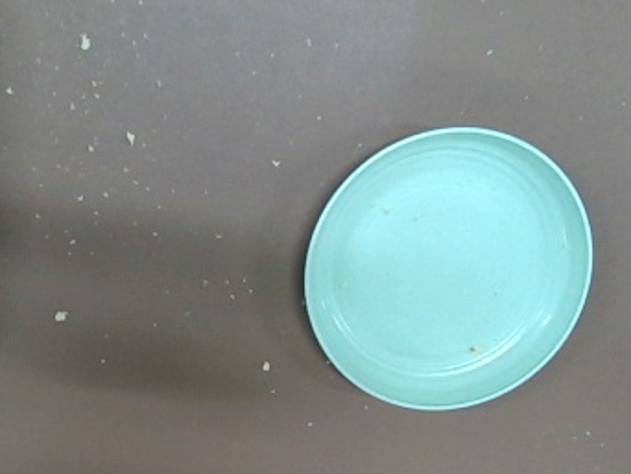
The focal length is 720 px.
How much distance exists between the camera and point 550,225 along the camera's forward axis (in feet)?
1.695

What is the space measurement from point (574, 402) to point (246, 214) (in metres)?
0.291

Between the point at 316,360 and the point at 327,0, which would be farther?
the point at 316,360

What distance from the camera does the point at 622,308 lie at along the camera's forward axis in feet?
1.807

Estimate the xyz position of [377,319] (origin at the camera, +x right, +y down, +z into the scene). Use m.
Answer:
(0.043, 0.060, 0.517)

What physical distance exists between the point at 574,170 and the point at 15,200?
0.384m

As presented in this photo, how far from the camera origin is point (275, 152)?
1.601ft

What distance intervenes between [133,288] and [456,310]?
0.757 ft

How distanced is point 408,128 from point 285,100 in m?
0.085

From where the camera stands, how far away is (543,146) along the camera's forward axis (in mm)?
517

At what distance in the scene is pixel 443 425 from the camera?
549mm

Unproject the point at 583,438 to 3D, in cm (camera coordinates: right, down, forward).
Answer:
(20.7, 15.7, 56.9)

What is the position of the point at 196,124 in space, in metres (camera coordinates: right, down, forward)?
(-0.079, -0.074, 0.476)

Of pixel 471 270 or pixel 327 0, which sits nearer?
pixel 327 0

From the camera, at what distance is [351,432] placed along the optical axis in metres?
0.538

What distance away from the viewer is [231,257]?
49.7 centimetres

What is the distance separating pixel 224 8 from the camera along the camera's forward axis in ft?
1.525

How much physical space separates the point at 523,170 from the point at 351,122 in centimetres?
12.0

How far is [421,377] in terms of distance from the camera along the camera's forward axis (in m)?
0.529

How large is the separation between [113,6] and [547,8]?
279 millimetres
